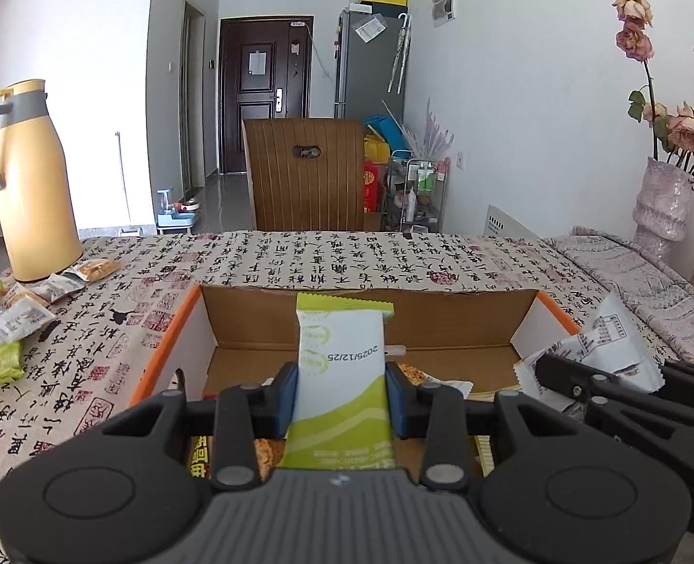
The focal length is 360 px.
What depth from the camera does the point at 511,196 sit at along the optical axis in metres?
1.336

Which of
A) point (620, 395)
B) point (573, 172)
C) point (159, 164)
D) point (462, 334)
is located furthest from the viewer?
point (159, 164)

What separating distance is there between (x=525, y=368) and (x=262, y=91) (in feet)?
15.309

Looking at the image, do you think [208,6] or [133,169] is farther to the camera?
[208,6]

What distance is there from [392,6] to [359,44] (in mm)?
504

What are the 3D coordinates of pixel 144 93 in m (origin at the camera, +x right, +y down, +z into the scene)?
(-1.414, -1.324, 1.979)

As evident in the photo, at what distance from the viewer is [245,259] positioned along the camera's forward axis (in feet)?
1.636

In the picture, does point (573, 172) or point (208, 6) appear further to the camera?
point (208, 6)

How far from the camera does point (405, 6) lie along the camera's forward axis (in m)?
2.340

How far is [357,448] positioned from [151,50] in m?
2.871

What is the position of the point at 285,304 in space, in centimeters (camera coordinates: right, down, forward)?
(-5.3, 1.9, 30.7)

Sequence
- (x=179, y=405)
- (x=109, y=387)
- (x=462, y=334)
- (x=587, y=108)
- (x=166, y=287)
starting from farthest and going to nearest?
(x=587, y=108) > (x=166, y=287) > (x=462, y=334) > (x=109, y=387) > (x=179, y=405)

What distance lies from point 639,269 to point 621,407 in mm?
624

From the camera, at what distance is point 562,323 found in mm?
277

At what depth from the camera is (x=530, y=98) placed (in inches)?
43.67

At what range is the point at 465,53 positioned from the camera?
156.4 centimetres

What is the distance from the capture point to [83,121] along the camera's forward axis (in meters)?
1.948

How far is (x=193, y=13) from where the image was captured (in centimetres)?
264.8

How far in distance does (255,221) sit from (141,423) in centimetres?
100.8

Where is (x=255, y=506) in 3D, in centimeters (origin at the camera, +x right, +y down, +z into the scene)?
(-1.5, 3.7, 5.0)

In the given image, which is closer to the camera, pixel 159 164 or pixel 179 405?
pixel 179 405

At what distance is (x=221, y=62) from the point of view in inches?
145.91
